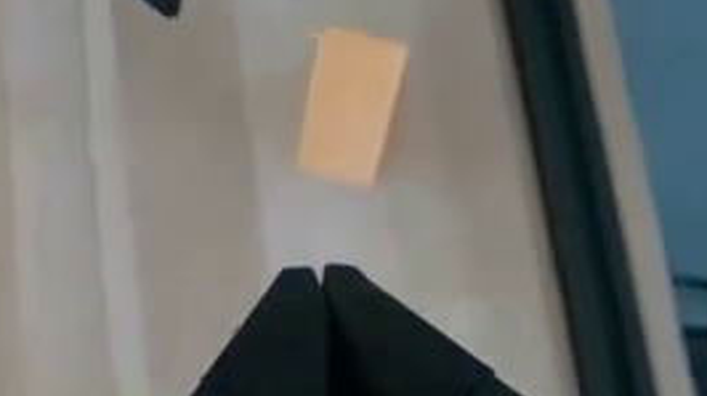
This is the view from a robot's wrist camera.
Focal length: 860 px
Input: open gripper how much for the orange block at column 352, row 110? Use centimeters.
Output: around 3.1 centimeters
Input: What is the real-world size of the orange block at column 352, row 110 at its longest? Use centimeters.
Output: around 5.5 centimeters
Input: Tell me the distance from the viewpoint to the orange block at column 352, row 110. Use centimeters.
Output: around 31.9 centimeters
